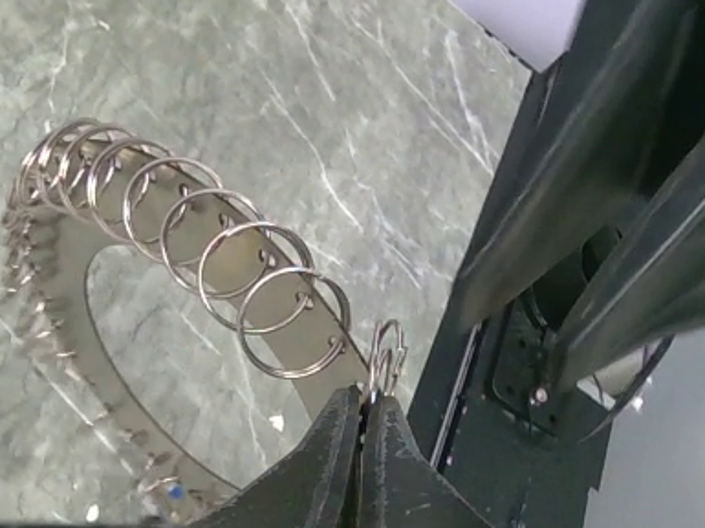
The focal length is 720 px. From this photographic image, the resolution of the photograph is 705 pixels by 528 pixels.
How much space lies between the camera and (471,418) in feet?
1.516

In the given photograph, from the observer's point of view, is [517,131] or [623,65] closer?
[623,65]

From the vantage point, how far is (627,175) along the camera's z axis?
17.0 cm

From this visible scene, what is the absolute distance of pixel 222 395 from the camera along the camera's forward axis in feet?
1.284

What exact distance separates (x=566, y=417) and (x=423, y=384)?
4.58 inches

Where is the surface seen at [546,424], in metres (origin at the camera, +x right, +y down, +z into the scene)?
(0.134, 0.111, 0.482)

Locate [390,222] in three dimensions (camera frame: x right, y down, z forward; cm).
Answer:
(2.7, -2.8, 50.5)

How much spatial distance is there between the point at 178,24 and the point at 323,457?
43.9cm

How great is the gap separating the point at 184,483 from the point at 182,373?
0.062 m

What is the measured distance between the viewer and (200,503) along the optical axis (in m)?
0.339

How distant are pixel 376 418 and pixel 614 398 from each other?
0.460 m

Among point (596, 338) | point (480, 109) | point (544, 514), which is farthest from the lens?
point (480, 109)

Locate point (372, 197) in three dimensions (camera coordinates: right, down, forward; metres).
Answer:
(0.015, -0.046, 0.506)

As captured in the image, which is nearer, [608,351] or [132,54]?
[608,351]

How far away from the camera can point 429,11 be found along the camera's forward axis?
630 millimetres

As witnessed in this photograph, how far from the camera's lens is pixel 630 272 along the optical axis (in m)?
0.126

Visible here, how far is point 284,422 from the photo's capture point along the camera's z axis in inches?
15.80

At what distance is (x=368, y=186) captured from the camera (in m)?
0.509

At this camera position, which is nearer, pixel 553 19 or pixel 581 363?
pixel 581 363

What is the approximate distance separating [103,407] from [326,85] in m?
0.286

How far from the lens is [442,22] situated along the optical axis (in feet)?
2.071

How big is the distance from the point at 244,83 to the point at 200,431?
23.9 cm

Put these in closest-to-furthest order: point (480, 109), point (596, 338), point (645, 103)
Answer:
point (596, 338)
point (645, 103)
point (480, 109)
